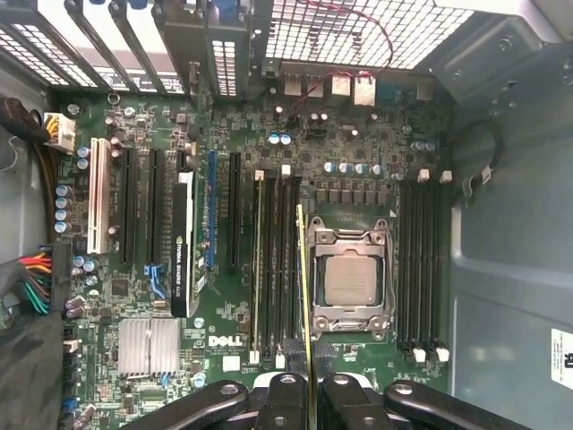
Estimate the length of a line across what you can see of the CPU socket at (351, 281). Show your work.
Physical span ≈ 8.3 cm
Edges: (349, 230), (354, 330)
Span in pixels = √((354 - 349)² + (330 - 230)²) = 100 px
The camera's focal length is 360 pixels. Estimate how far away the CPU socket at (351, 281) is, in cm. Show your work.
Depth = focal length × physical span / span in pixels = 360 × 8.3 / 100 = 29.9 cm
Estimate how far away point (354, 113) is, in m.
0.290
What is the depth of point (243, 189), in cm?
28.8
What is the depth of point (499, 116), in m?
0.254
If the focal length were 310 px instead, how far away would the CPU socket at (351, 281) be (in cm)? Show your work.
Depth = focal length × physical span / span in pixels = 310 × 8.3 / 100 = 25.7 cm
